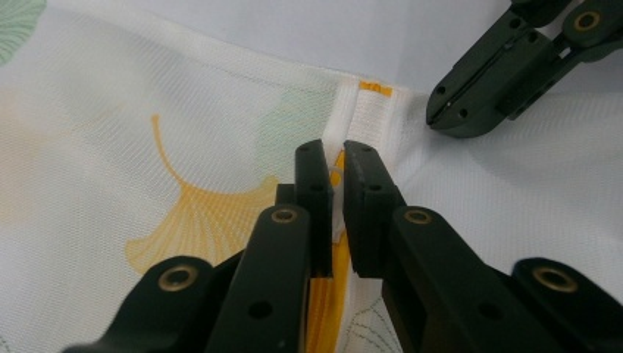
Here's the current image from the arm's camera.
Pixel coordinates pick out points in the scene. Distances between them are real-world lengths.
- Euclidean the spot at (495, 30)–the spot at (522, 74): 1.8 cm
- the spot at (522, 74) z distance from camera: 9.7 cm
- depth of the spot at (351, 314): 9.3 cm
